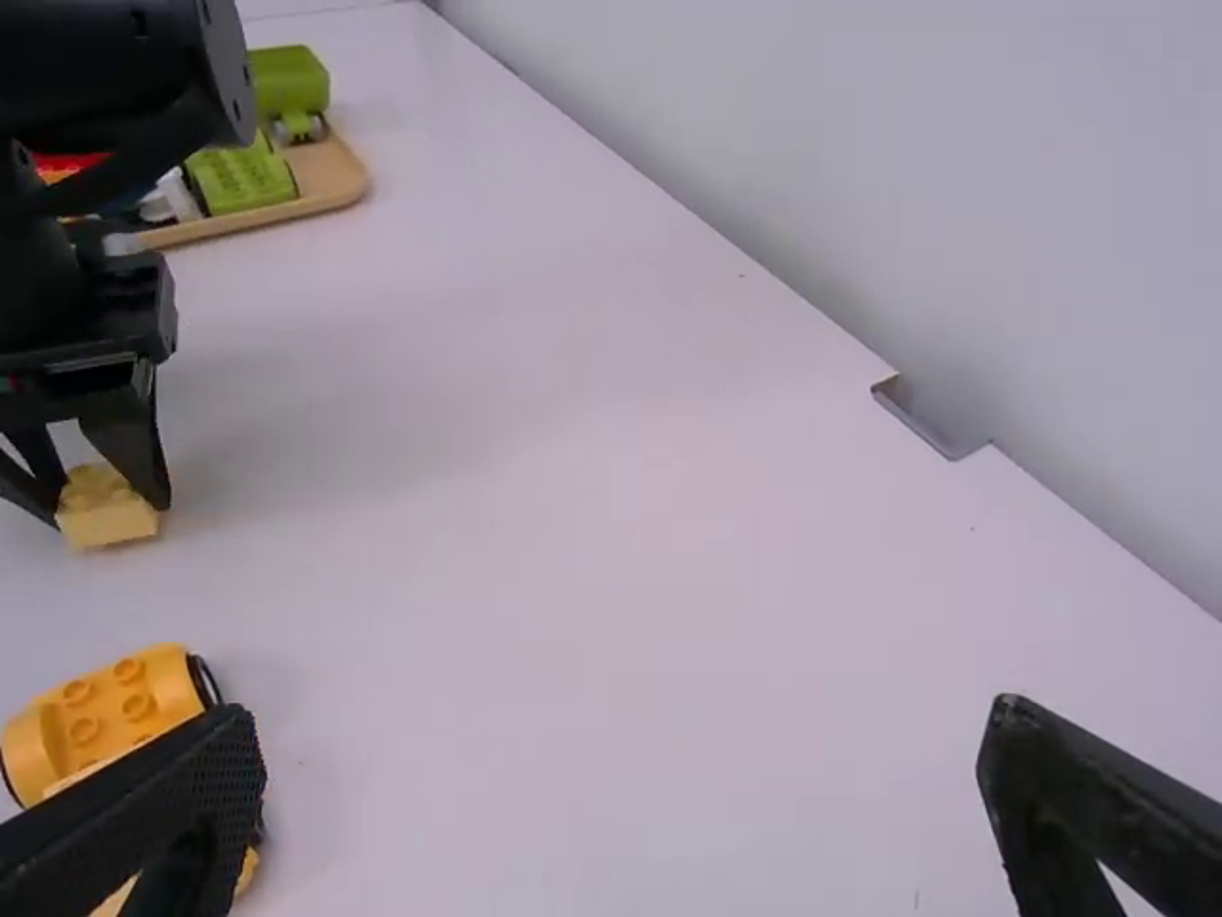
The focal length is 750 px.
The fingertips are 7 inches off the table.
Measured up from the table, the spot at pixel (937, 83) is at 5 inches.
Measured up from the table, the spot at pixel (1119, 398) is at 2 inches.
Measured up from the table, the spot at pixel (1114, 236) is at 5 inches.
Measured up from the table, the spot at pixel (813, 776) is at 0 inches.
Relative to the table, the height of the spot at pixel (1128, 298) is 4 inches.
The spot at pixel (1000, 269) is 3 inches above the table.
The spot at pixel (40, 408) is 3 inches above the table.
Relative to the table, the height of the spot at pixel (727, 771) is 0 inches.
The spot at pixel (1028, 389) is 1 inch above the table.
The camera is 11 inches above the table.
